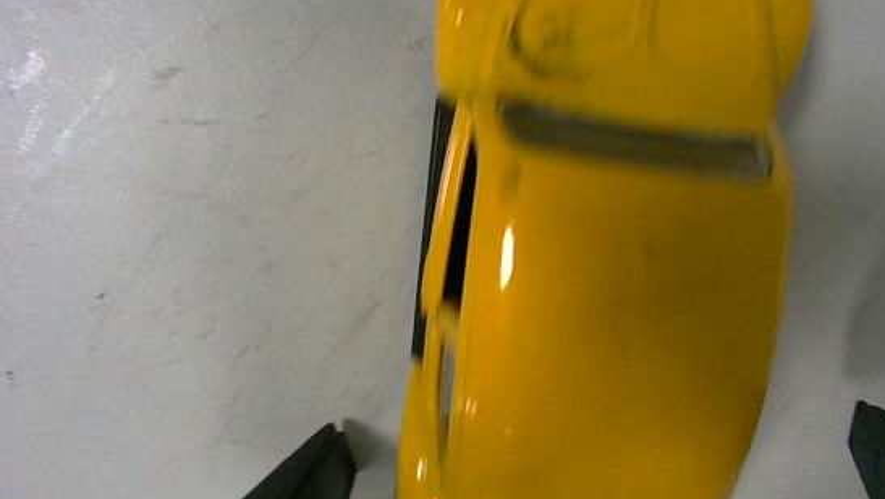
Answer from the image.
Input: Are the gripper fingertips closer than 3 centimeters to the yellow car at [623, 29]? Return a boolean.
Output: False
